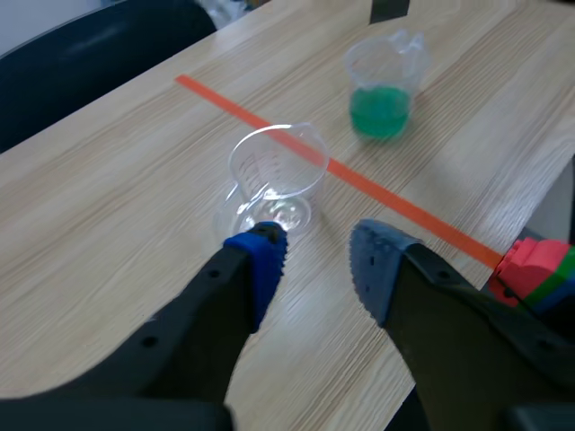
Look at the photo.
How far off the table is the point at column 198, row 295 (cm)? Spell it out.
Twenty-three centimetres

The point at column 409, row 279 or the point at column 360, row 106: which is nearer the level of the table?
The point at column 360, row 106

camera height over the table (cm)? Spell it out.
Thirty-two centimetres

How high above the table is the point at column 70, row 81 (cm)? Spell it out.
Two centimetres

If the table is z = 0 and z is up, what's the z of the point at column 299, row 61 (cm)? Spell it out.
Zero centimetres

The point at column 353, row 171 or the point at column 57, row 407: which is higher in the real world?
The point at column 57, row 407

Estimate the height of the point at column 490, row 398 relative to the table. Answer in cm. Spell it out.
Twenty-three centimetres

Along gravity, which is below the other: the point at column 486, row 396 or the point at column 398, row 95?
The point at column 398, row 95

